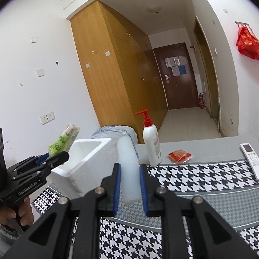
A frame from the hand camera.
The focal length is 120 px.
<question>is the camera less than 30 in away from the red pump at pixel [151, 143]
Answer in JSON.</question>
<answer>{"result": true}</answer>
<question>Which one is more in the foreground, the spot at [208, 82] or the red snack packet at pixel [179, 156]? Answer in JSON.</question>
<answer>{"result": "red snack packet at pixel [179, 156]"}</answer>
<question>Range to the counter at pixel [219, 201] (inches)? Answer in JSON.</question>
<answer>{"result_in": 7.8}</answer>
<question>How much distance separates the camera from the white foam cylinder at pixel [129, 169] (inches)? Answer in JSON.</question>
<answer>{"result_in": 4.6}</answer>
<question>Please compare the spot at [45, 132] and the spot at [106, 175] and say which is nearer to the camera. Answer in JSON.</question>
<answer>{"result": "spot at [106, 175]"}</answer>
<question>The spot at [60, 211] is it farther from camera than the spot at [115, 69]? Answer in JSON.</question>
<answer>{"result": false}</answer>
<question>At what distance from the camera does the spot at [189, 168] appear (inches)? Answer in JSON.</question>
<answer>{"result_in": 13.8}</answer>
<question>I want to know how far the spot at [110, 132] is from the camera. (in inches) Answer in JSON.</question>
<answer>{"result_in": 62.3}</answer>
